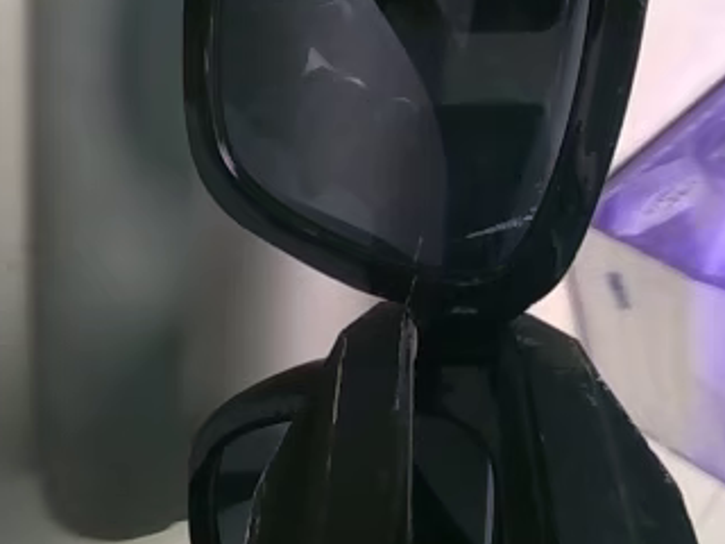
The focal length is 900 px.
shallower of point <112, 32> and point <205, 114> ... point <205, 114>
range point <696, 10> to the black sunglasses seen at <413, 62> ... 0.196 meters
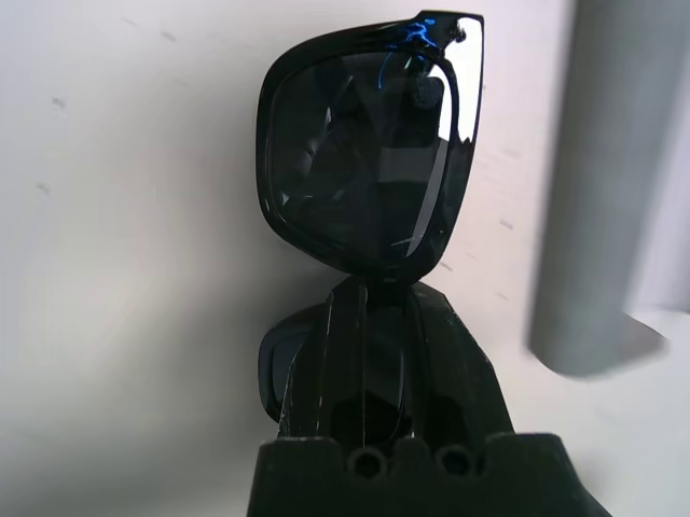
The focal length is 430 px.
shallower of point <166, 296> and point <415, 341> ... point <415, 341>
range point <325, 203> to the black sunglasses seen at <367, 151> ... 0.017 meters
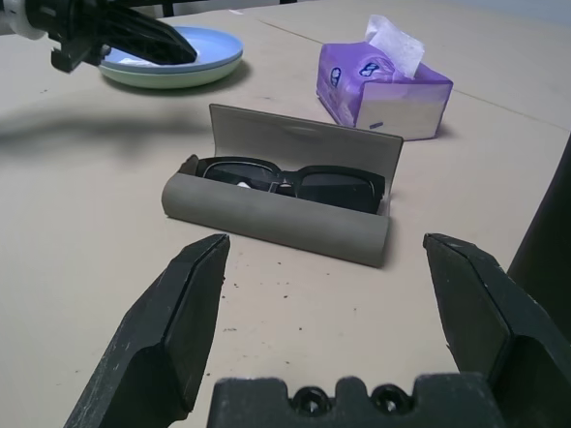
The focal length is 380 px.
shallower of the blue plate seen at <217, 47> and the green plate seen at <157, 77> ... the green plate
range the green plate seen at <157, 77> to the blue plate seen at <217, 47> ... 0.146 meters
